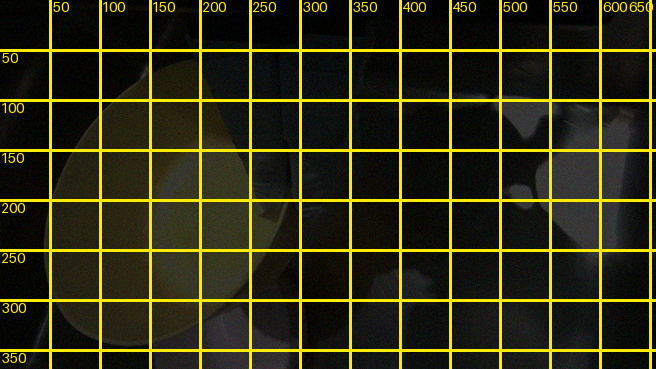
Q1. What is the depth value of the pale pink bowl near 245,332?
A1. About 10.8 inches

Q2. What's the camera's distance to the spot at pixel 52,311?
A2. About 14.2 inches

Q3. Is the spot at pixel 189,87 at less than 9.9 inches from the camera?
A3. Yes

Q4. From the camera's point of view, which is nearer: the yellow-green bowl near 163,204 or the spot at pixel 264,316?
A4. The yellow-green bowl near 163,204

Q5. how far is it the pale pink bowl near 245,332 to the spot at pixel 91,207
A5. About 6.3 inches

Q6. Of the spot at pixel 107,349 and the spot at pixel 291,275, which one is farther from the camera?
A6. The spot at pixel 107,349

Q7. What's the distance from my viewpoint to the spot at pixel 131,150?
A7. About 7.5 inches

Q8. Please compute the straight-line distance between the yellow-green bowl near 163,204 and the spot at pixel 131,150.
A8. About 1.4 inches

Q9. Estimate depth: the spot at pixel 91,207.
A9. About 7.0 inches

